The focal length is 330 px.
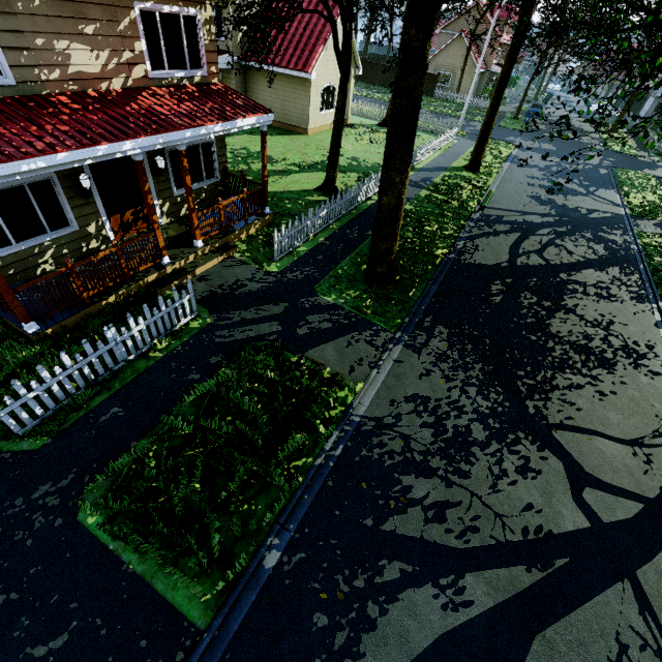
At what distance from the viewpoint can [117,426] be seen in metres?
5.98

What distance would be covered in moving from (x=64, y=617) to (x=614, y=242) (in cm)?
2090

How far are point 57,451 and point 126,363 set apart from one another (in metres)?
1.92

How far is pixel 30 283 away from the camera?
6426 mm

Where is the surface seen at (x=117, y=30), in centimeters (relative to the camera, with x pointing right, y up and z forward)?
(-481, 677, 746)

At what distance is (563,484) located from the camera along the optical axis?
624cm

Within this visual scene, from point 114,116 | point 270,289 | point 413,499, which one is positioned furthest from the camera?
point 270,289

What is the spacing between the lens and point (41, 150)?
5637 millimetres

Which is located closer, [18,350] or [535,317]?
[18,350]

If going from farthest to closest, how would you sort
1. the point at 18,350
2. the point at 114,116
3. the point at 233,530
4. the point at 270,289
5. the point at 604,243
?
the point at 604,243 > the point at 270,289 > the point at 114,116 > the point at 18,350 > the point at 233,530

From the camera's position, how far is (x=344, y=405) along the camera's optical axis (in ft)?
23.0

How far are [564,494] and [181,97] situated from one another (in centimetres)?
1255

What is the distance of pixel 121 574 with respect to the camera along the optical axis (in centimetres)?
452

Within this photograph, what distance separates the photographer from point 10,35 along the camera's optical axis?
20.0 ft

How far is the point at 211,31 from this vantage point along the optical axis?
30.7ft

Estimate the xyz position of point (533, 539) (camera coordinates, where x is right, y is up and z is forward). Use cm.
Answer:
(335, -345, 548)

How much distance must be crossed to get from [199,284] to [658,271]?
17.3 m

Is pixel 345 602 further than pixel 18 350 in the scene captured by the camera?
No

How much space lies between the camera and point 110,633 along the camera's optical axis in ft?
13.5

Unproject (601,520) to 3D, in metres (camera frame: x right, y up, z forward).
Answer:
(4.76, -3.34, 5.83)

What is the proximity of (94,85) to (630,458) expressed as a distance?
46.5 feet

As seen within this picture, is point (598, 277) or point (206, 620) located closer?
point (206, 620)

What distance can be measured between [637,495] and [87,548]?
9350 millimetres
